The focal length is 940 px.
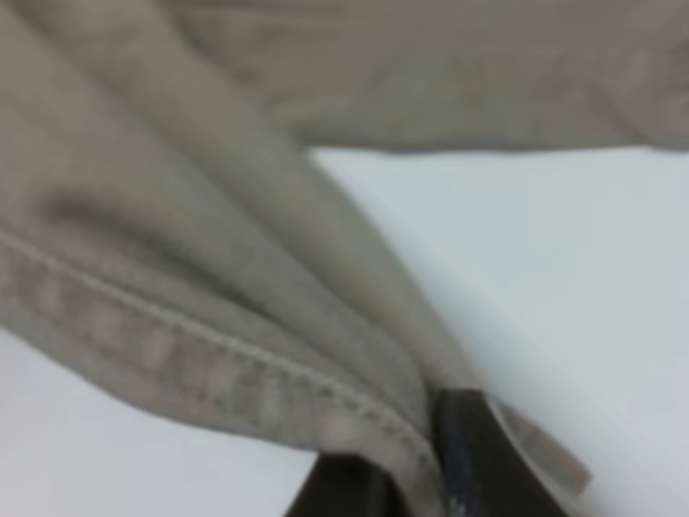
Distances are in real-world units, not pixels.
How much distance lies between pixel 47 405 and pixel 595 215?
0.678 ft

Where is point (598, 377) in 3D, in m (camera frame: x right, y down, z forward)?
(0.094, 0.044, 0.346)

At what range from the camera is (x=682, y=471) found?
1.158 ft

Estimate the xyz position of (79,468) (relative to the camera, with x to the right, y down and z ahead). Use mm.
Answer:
(-94, 75, 345)

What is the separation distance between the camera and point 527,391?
34.5 cm

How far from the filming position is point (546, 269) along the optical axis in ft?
1.112

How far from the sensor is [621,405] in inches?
13.69

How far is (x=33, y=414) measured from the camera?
1.121ft

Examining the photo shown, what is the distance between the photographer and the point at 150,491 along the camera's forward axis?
0.346 meters

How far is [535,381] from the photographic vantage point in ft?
1.130

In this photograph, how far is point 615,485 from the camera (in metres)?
0.352

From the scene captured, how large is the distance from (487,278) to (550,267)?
2.3cm

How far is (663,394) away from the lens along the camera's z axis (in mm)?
348

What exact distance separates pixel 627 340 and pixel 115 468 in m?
0.191

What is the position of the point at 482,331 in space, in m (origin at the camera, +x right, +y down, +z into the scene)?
(0.050, 0.026, 0.340)

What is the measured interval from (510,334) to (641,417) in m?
0.059
